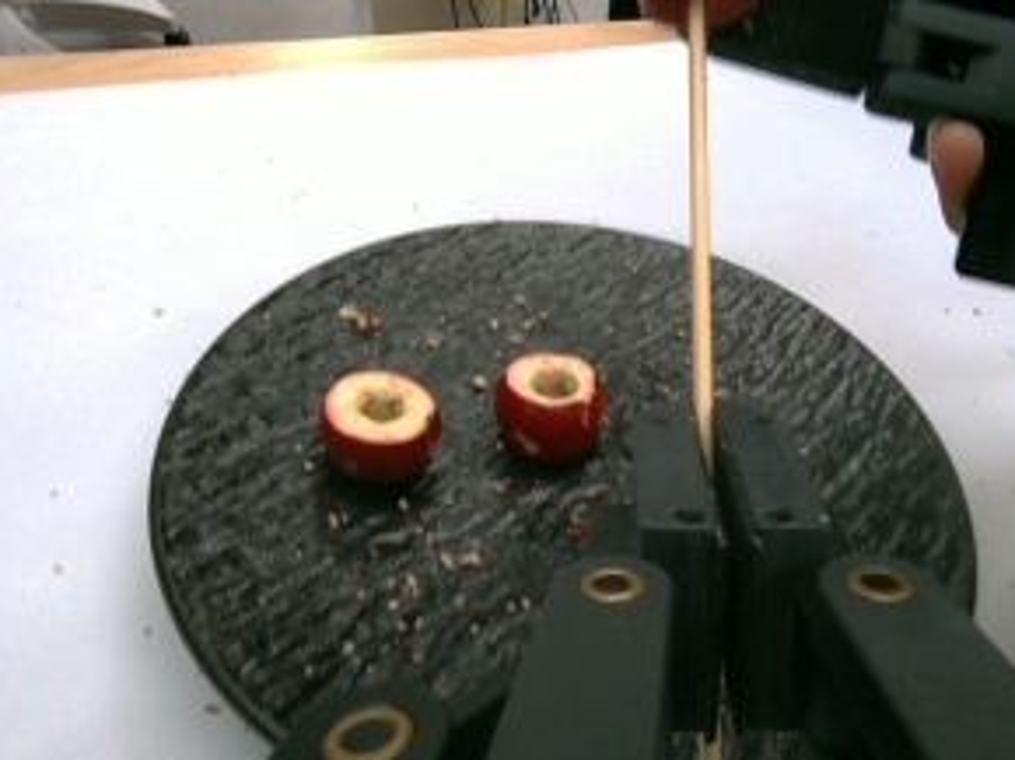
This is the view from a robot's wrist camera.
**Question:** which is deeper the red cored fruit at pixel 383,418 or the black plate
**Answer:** The red cored fruit

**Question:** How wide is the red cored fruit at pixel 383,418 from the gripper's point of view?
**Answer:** Roughly 2.7 cm

